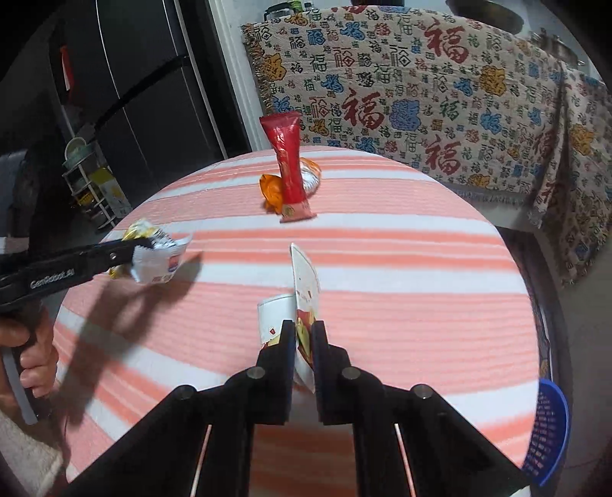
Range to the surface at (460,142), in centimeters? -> 50 centimeters
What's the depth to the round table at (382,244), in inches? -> 9 inches
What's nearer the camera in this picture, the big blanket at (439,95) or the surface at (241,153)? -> The big blanket at (439,95)
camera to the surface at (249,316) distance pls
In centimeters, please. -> 19 centimeters
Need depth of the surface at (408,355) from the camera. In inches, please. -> 6 inches
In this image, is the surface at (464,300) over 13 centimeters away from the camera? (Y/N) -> Y
